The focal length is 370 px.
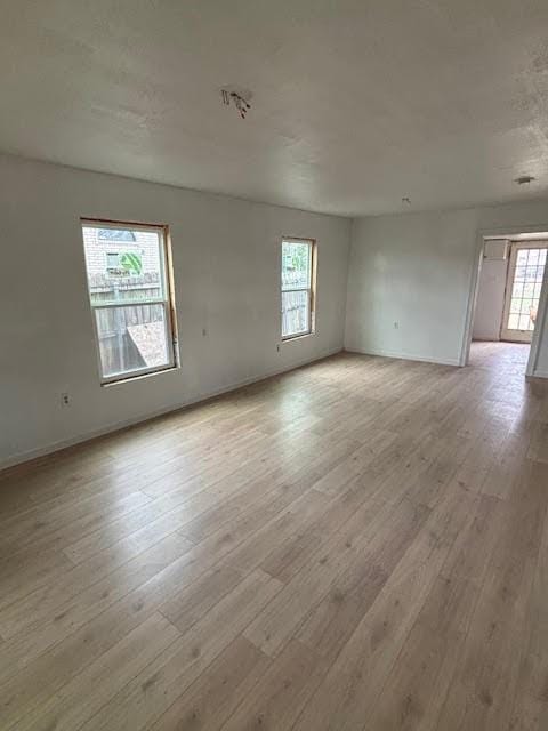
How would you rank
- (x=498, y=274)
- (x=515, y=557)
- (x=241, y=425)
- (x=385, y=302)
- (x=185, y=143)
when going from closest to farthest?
(x=515, y=557), (x=185, y=143), (x=241, y=425), (x=385, y=302), (x=498, y=274)

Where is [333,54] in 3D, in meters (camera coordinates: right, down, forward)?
(0.24, -1.24, 1.48)

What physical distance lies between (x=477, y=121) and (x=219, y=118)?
4.90 feet

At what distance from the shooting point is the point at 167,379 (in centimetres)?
429

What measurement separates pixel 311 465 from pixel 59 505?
1.91 metres

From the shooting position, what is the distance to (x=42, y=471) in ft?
10.1

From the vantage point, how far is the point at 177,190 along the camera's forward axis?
13.2ft

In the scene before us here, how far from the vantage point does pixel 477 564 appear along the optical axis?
2072 mm

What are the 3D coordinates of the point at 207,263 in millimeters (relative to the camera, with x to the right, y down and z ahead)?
(-805, -1232, 4480)

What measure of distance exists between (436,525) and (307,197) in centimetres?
389

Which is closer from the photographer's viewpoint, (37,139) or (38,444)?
(37,139)

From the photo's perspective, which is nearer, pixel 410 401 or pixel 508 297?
pixel 410 401

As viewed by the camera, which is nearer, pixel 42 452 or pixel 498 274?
pixel 42 452

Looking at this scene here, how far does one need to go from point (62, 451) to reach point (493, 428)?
4236 millimetres

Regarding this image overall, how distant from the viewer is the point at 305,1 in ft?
3.90

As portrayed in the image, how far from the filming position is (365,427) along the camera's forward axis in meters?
3.88

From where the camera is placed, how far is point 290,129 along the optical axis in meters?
2.29

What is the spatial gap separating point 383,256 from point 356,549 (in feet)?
18.5

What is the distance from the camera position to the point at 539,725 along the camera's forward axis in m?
1.34

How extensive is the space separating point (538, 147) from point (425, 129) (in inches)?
40.6

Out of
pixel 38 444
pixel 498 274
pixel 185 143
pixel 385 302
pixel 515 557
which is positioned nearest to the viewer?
pixel 515 557

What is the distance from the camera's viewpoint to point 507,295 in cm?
816

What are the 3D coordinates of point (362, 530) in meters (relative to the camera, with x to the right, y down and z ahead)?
(0.56, 1.05, 2.36)
